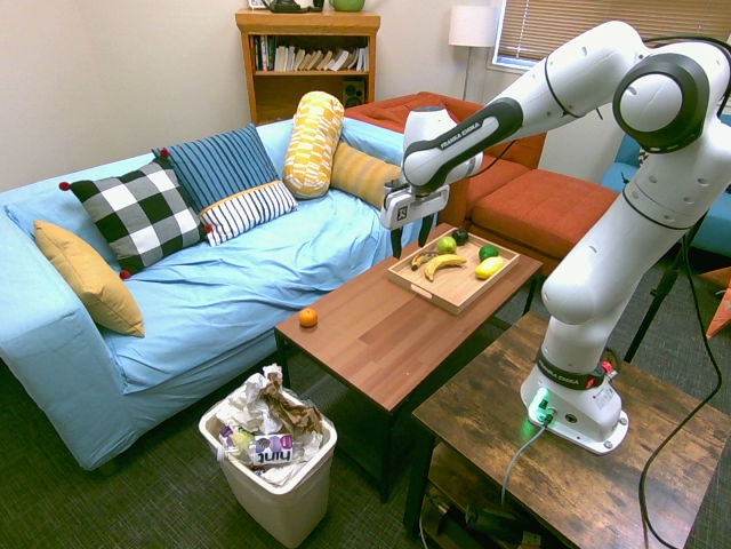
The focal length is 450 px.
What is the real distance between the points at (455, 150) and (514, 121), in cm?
11.1
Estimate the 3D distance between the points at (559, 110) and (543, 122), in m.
0.030
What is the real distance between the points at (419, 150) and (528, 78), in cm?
21.3
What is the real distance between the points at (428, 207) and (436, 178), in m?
0.236
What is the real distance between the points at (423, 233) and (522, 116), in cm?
45.2
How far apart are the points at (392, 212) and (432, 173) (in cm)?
17.7
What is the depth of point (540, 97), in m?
0.700
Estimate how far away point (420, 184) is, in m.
0.856
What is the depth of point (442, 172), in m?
0.824
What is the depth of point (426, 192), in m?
0.874
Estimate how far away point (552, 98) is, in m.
0.692
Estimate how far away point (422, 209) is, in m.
1.058
